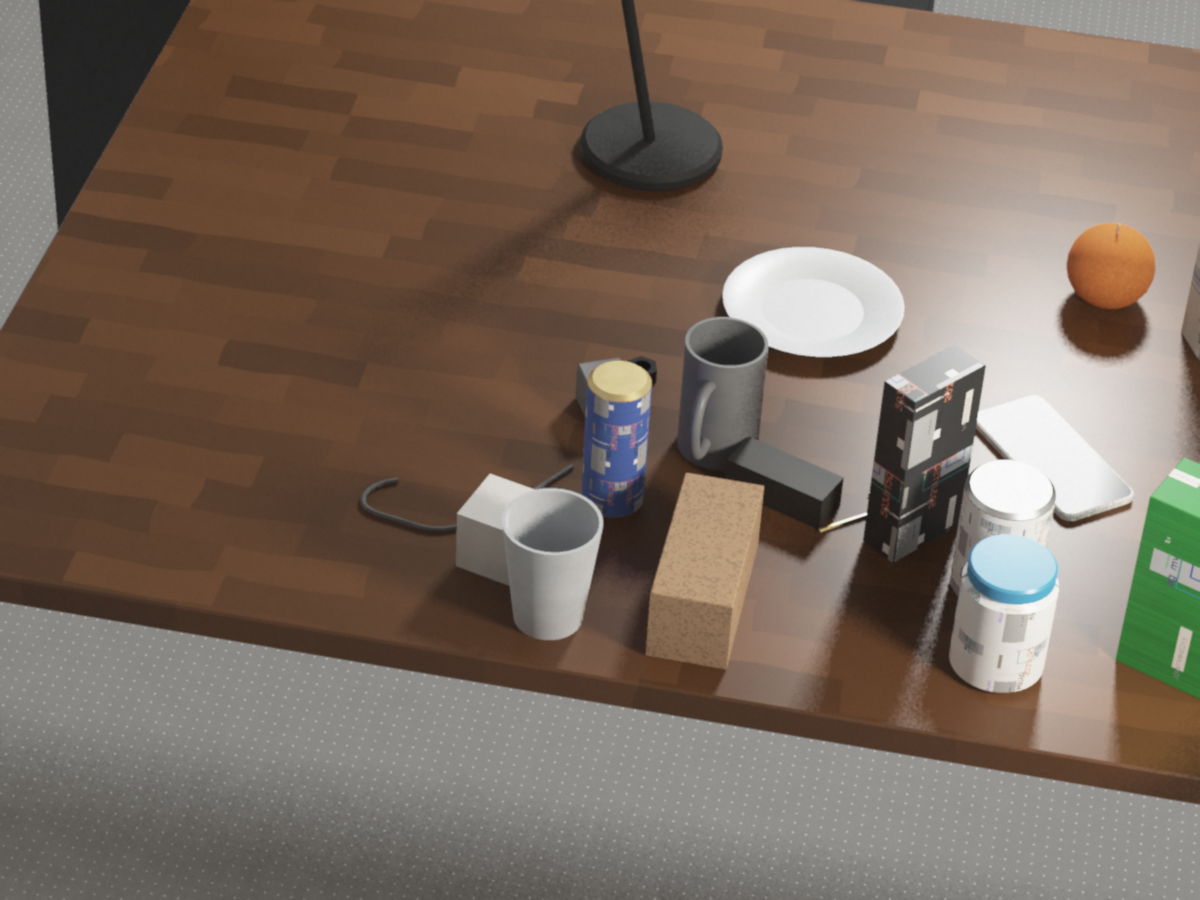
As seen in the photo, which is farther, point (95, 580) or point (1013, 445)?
point (1013, 445)

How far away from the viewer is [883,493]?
99.01 inches

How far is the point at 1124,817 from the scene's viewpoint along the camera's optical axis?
11.754 feet

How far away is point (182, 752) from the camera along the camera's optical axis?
11.791 feet

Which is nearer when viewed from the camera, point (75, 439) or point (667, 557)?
point (667, 557)

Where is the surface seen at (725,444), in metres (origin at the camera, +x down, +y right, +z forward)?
(-0.005, 0.108, 2.610)

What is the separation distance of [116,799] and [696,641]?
4.278 ft

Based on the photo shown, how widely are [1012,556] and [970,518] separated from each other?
0.249 feet

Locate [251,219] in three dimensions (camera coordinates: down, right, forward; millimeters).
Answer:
(-219, -331, 2881)

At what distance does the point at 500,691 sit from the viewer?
369.8 centimetres

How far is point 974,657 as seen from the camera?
2.409 meters

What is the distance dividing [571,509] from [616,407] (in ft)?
0.334

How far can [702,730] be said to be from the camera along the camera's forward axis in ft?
12.014

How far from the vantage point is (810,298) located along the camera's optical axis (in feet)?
9.247

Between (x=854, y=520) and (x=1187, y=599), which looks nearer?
(x=1187, y=599)

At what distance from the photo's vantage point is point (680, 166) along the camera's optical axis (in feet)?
9.681

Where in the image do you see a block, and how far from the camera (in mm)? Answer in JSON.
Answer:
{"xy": [787, 482], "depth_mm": 2569}

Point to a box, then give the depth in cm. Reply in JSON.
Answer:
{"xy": [704, 571], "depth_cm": 242.3}

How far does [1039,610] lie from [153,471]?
0.764 m
